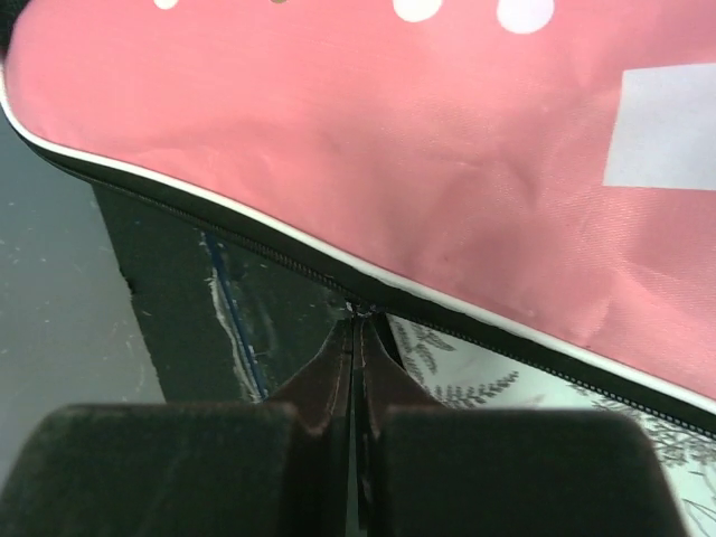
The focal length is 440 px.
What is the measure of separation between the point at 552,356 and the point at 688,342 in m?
0.031

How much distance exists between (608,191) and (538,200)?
1.7 cm

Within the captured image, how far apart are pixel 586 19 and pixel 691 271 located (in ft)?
0.232

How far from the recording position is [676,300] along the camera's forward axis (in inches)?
4.22

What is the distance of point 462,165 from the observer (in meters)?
0.123

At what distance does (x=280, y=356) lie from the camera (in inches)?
7.11

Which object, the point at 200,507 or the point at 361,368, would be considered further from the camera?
the point at 361,368

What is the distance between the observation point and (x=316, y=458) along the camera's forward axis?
46mm

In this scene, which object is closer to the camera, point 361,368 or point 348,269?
point 361,368

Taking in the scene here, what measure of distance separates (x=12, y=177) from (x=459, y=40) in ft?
0.785

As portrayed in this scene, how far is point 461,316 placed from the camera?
0.118 metres

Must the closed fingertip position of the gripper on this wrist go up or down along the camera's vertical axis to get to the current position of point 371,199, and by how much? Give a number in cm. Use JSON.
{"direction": "up", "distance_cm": 4.1}

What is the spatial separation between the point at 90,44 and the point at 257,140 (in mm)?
78

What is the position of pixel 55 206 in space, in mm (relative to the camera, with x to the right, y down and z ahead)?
(-154, -34, 221)

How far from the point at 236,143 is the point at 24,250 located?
0.580 feet

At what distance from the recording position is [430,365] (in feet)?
0.503

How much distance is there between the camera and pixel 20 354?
25.5 centimetres

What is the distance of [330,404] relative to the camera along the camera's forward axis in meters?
0.079

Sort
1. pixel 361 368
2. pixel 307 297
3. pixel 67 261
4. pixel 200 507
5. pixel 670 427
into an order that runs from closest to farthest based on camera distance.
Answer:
pixel 200 507, pixel 361 368, pixel 670 427, pixel 307 297, pixel 67 261

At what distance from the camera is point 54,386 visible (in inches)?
9.67

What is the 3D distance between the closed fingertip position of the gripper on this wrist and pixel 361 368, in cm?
5.0

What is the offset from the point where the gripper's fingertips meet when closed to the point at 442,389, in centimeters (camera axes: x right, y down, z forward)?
(3.1, 2.1, 0.4)

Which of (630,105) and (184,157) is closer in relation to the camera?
(630,105)

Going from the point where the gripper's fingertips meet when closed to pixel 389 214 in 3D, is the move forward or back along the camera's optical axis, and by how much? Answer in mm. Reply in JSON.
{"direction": "back", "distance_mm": 22}

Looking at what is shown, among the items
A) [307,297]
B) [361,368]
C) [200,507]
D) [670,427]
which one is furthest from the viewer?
[307,297]

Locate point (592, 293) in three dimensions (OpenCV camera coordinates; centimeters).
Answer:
(6.1, 0.5, 11.3)

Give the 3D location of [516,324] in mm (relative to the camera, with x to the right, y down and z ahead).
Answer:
(41, 13, 113)
